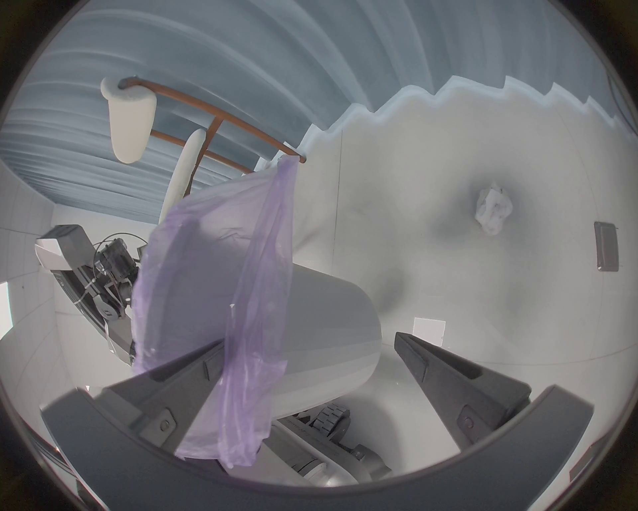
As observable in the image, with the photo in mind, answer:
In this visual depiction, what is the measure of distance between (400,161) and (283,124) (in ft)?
1.607

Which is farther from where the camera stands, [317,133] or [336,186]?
[317,133]

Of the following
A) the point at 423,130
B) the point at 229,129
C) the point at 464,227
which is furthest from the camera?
the point at 229,129

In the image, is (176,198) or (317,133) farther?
(317,133)

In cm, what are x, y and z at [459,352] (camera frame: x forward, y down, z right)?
(28.5, 21.7, 31.6)

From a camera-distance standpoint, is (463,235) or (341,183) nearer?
(463,235)

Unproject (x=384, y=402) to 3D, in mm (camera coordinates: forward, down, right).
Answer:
(363, 399, 181)

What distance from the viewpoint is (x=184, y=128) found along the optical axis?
0.538m

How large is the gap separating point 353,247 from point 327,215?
0.480ft

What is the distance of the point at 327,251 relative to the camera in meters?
0.540

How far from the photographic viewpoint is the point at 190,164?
1.133 ft

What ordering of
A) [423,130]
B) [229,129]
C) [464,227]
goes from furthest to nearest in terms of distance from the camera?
1. [229,129]
2. [423,130]
3. [464,227]

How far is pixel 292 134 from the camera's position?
64.2cm

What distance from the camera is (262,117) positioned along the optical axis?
531 mm

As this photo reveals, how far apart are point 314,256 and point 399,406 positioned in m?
0.512

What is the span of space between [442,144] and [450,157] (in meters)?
0.050

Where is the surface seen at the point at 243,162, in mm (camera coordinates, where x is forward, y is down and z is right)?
(841, -523, -419)

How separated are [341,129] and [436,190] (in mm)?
445

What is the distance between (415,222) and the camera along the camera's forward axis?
15.62 inches

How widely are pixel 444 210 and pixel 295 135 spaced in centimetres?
65.0

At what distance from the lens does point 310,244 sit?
1.928 feet

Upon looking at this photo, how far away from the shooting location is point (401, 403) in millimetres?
335

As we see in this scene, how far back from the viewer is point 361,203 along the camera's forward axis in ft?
1.608
